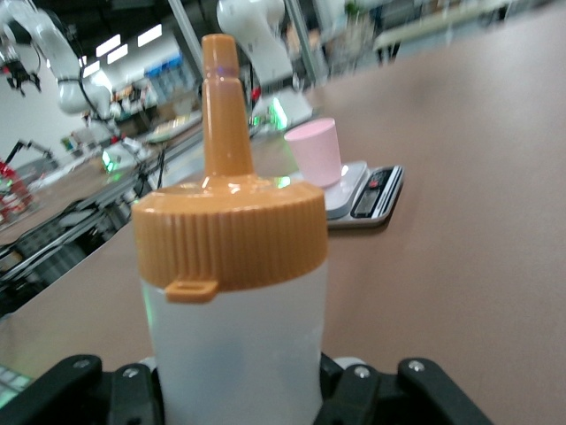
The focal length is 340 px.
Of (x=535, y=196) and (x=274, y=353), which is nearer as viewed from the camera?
(x=274, y=353)

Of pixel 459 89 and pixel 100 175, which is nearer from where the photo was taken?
pixel 459 89

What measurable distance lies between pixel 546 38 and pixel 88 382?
1.233m

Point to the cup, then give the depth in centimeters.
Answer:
[317, 151], 47.3 centimeters

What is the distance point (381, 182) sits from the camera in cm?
49.6

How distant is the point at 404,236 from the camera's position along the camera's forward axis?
0.400 m

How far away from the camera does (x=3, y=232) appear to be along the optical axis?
1.342 metres

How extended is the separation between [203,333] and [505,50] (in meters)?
1.214

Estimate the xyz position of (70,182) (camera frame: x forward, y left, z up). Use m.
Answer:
(1.818, 1.150, 0.166)

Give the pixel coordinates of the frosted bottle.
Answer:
(236, 318)

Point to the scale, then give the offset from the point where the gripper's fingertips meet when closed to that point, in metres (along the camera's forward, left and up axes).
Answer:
[372, 197], offset (0.304, -0.130, 0.083)

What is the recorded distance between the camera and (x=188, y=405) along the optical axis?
0.091m

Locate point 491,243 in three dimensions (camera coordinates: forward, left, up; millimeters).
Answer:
(342, -207, -29)

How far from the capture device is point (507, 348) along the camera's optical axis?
0.246 meters

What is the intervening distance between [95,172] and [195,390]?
79.57 inches

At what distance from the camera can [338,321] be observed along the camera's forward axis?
32.6cm

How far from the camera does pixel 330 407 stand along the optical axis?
0.302 feet

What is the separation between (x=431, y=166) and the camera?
0.527 m

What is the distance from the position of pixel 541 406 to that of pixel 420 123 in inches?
23.42

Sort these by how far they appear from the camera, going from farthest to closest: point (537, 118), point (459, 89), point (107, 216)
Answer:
point (107, 216), point (459, 89), point (537, 118)
